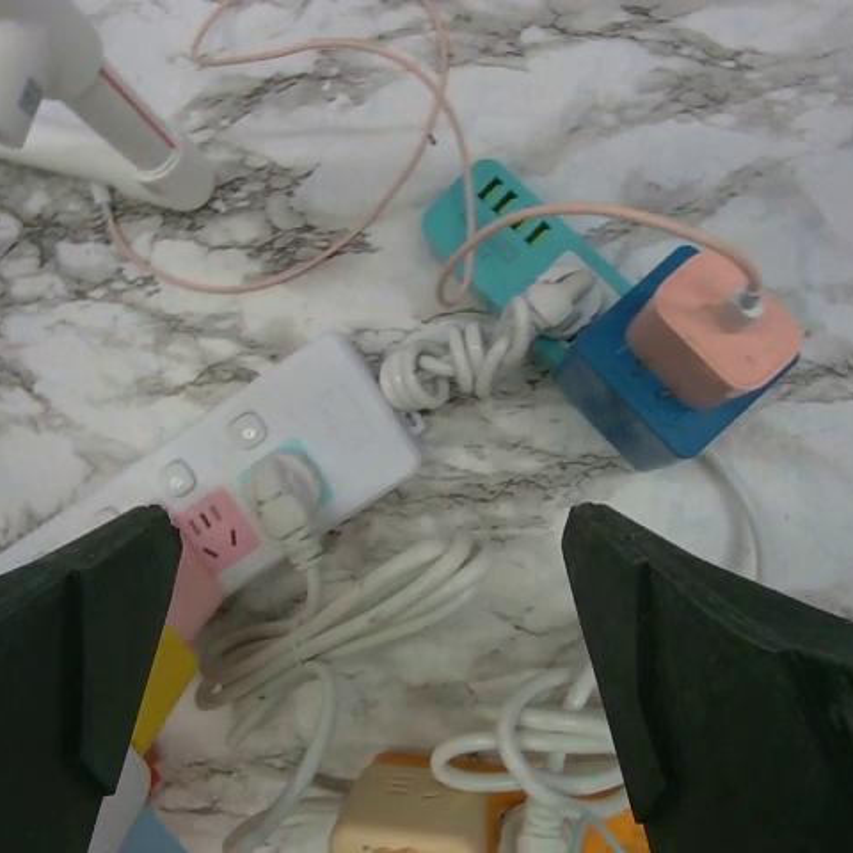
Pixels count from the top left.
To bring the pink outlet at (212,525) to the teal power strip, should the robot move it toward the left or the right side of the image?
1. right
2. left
1.
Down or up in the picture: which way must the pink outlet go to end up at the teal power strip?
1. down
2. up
2.
